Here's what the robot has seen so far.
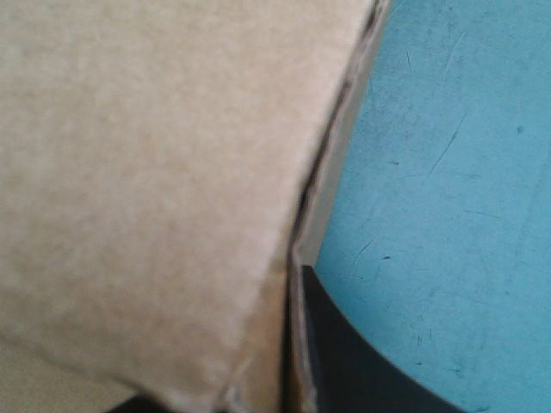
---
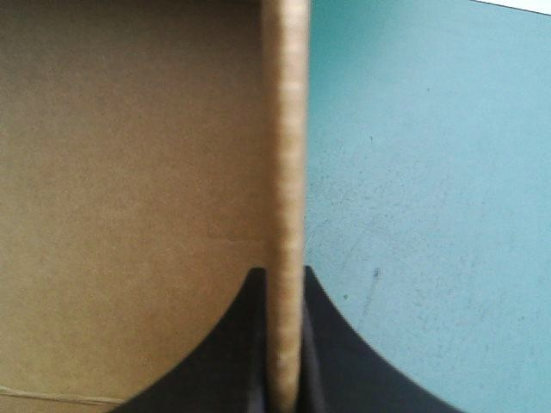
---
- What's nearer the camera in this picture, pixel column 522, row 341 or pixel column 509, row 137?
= pixel column 522, row 341
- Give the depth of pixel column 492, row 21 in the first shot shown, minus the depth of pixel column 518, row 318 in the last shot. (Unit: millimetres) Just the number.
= -129
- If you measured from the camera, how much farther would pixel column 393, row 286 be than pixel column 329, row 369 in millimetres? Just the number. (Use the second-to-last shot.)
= 171
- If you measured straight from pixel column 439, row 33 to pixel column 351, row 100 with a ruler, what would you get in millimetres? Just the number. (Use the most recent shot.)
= 139
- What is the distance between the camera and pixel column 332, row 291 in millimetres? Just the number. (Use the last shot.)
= 409
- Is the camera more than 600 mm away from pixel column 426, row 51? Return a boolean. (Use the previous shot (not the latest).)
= False
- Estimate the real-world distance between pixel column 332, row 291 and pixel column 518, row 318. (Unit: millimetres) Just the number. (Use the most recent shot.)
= 168
